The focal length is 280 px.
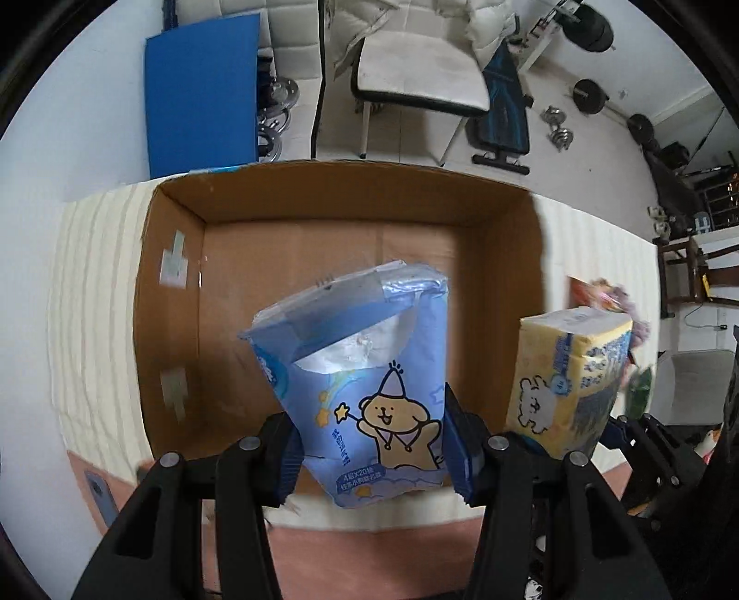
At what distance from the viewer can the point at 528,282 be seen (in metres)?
0.22

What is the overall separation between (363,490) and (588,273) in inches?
16.37

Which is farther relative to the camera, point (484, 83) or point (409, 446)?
point (484, 83)

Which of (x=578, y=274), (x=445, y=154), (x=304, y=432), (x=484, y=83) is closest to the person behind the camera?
(x=304, y=432)

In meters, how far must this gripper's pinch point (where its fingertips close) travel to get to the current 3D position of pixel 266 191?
0.18

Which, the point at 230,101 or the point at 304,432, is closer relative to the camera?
the point at 304,432

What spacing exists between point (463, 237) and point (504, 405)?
0.18 metres

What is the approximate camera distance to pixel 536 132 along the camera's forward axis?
1111 millimetres

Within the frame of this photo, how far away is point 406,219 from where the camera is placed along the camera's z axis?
0.910ft

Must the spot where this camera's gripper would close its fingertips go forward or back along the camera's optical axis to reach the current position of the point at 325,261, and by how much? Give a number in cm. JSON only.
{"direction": "forward", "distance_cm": 14.9}

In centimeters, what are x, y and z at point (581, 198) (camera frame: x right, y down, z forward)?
(114.7, -62.6, 113.6)

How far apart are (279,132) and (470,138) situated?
2.968 feet

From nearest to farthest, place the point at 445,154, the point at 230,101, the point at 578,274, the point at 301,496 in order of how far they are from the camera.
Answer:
the point at 301,496 < the point at 578,274 < the point at 230,101 < the point at 445,154

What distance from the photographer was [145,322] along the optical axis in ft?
0.59

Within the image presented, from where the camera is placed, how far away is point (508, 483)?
0.206 ft

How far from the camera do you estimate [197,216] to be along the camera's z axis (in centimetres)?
24.6

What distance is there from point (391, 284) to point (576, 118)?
215.9 cm

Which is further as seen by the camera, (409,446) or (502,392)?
(502,392)

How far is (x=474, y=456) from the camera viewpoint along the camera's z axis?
78 mm

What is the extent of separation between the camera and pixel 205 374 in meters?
0.26

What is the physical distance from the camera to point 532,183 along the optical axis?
43.24 inches

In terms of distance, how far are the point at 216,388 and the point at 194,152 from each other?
0.56 metres

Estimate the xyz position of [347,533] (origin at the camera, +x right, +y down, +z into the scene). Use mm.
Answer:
(-32, 288, 286)

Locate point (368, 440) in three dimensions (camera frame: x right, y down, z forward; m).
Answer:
(-0.001, 0.047, 0.097)

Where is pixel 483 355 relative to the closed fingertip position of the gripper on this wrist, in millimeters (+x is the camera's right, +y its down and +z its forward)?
(122, 12, 161)

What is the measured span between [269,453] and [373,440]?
0.04m

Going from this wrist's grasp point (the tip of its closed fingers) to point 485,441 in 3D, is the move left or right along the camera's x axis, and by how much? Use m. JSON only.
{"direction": "right", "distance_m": 0.039}
